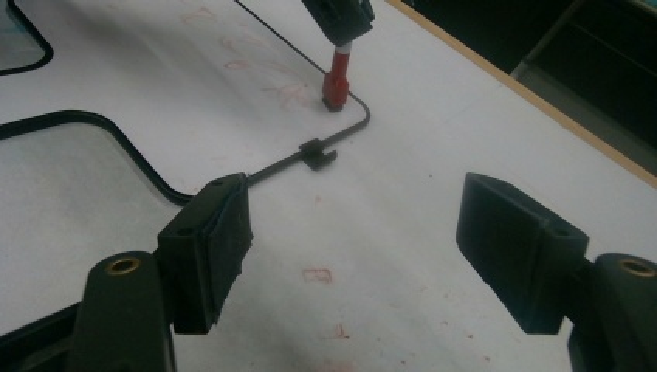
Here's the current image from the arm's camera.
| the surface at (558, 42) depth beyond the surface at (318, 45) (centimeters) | 104.5 |
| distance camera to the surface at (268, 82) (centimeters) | 23.8 |
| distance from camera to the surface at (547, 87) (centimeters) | 142.8 |
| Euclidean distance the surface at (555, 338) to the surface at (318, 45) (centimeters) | 27.6 |
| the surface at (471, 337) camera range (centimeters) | 16.4 |
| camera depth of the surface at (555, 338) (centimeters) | 18.0 |
